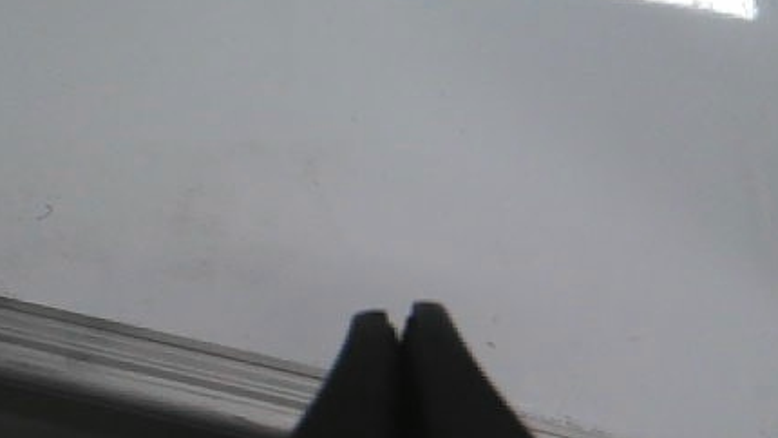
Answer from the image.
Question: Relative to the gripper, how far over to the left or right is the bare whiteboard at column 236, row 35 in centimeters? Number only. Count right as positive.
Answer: -4.7

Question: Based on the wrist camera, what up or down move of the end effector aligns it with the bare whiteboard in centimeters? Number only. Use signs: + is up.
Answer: +0.7

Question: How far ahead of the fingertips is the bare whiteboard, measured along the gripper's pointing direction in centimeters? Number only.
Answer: 15.6

